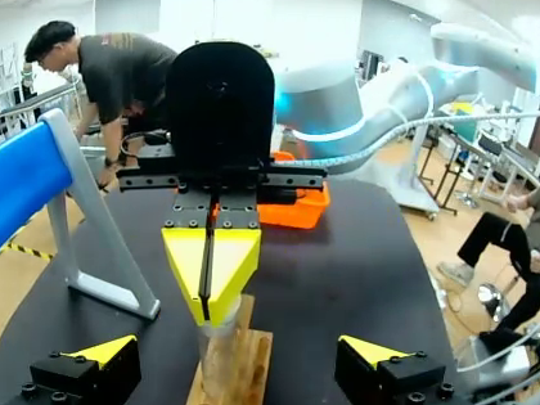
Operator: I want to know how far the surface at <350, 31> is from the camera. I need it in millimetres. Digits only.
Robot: 4200
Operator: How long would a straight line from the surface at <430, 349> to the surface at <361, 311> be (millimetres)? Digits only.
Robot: 132
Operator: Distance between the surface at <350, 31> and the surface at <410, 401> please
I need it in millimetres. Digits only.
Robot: 5490
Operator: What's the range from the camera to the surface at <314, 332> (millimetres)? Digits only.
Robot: 335
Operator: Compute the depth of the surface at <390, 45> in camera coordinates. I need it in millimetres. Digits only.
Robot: 4273
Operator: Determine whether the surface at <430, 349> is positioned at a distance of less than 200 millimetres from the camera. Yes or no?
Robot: no
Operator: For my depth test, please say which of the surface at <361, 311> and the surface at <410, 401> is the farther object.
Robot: surface at <361, 311>
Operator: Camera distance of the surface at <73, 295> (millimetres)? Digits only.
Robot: 316
